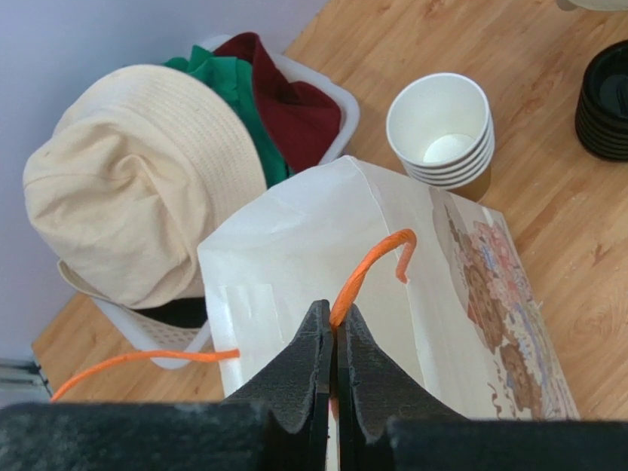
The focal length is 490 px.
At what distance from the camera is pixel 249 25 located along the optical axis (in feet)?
2.160

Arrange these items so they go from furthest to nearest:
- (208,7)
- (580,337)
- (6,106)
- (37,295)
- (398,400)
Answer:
(37,295) > (208,7) > (6,106) > (580,337) > (398,400)

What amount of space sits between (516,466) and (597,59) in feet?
1.641

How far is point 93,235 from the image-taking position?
45.5cm

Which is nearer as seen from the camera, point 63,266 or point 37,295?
point 63,266

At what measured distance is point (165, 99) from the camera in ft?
1.562

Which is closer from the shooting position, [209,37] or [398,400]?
[398,400]

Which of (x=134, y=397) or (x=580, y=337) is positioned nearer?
(x=580, y=337)

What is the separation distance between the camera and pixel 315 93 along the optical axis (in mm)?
528

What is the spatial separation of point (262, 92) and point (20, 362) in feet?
1.885

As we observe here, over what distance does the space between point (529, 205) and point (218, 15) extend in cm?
43.7

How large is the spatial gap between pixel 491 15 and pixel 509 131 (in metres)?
0.163

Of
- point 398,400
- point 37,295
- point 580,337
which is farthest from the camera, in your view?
point 37,295

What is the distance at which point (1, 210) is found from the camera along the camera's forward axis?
1.959 feet

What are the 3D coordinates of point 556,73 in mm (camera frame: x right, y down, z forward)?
(271, -181, 537)

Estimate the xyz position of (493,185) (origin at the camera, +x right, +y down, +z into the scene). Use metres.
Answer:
(0.196, -0.055, 0.527)

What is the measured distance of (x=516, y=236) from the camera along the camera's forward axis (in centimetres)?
50.1

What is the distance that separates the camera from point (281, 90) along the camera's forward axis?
54.5 centimetres

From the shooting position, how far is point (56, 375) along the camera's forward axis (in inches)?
28.04

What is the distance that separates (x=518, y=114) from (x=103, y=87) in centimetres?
43.7

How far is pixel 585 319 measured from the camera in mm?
448

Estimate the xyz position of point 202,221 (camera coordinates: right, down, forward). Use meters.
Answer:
(-0.107, -0.013, 0.481)

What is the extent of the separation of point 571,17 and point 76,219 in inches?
22.44
